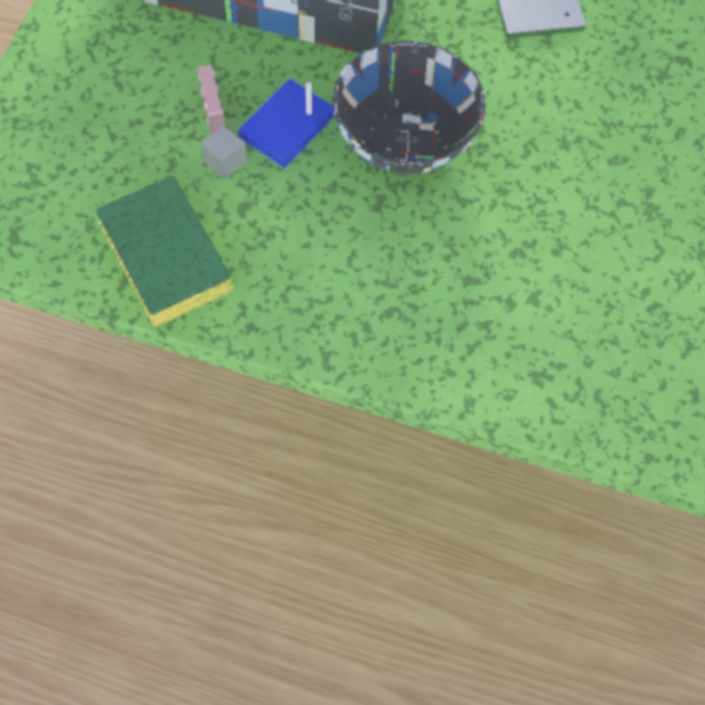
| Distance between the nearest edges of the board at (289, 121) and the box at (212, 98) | 1.3 centimeters |
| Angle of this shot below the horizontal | 65° |
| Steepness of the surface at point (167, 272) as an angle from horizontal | 0° |
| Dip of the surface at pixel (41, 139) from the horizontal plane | 0° |
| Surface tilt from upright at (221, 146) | 89° |
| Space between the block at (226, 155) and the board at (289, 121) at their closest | 1.2 centimeters |
